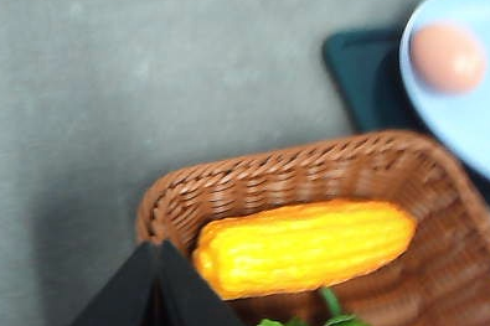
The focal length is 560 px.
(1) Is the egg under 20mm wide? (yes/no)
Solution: No
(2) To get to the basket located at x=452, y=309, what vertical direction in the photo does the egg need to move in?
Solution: down
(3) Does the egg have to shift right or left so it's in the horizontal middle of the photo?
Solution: left
